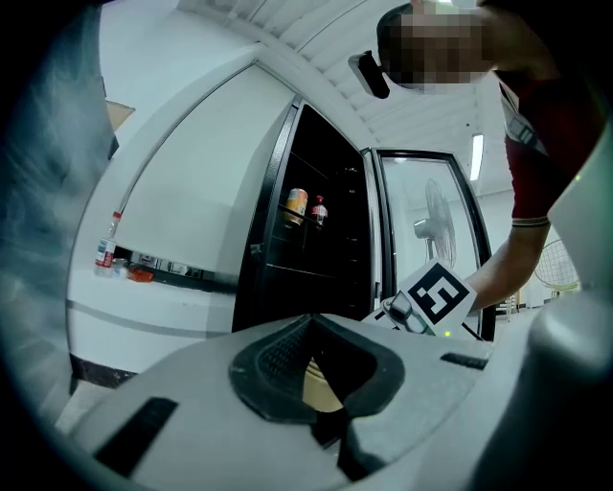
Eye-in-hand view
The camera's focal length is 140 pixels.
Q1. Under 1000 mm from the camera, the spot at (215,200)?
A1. yes

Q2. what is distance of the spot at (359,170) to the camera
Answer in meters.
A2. approximately 0.549 m

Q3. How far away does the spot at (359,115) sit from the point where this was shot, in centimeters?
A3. approximately 183.2 cm

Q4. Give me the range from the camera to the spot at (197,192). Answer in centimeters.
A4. approximately 62.3 cm

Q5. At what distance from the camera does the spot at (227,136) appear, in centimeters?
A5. approximately 75.1 cm

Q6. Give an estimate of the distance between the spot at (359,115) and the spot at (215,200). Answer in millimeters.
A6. approximately 2579 mm

